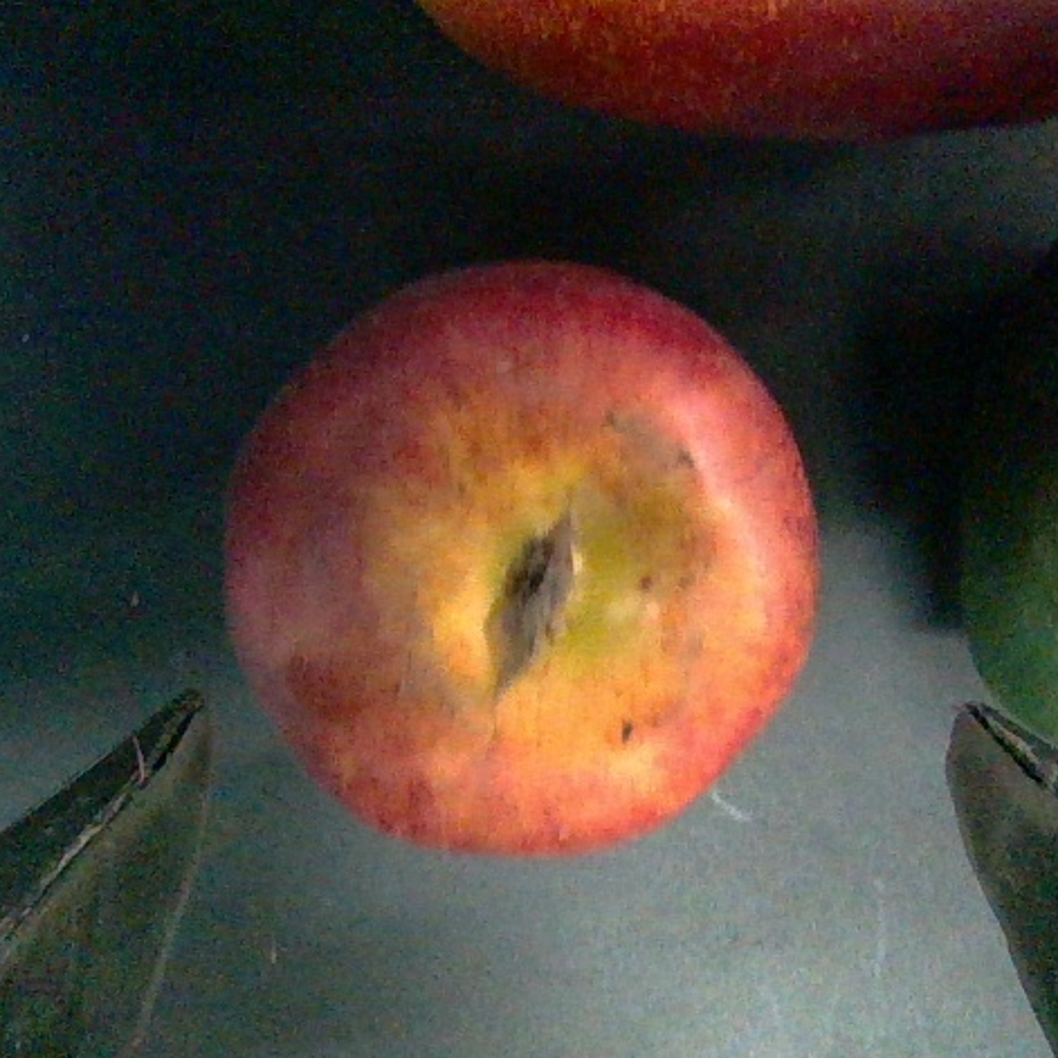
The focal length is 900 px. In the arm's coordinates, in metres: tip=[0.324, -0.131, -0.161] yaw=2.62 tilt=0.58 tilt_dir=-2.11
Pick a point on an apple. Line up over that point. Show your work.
Apple: at (522, 551)
Where the gripper would land: (576, 730)
Offset right in the image ~ -0.006 m
Offset up in the image ~ 0.019 m
Image right, in the arm's axes = (cos(yaw), sin(yaw)) = (cos(2.62), sin(2.62)) = (-0.867, 0.498)
Image up, in the arm's axes = (-sin(yaw), cos(yaw)) = (-0.498, -0.867)
Move = offset right * image right + offset up * image up = -0.006 * (-0.867, 0.498) + 0.019 * (-0.498, -0.867) = (-0.004, -0.019) m
New position = tip + move = (0.324, -0.131) + (-0.004, -0.019) = (0.320, -0.150) m
Distance to move = sqrt((-0.004)**2 + (-0.019)**2) = 0.019 m
Already lined up (within 0.02 m)? 0.019 < 0.02, so yes
